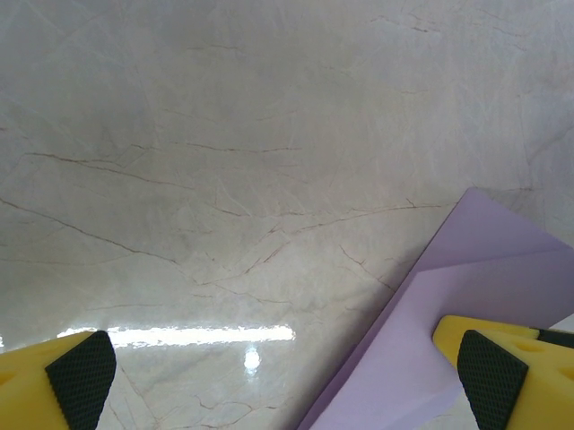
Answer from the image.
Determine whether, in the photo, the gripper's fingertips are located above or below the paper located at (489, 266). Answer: Below.
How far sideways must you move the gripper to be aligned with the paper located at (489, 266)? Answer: 115 millimeters to the right.
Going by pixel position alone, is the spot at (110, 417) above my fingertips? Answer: No.
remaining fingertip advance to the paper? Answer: Roughly 95 millimeters.
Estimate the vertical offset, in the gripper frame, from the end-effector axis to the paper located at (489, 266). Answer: 38 millimeters down.
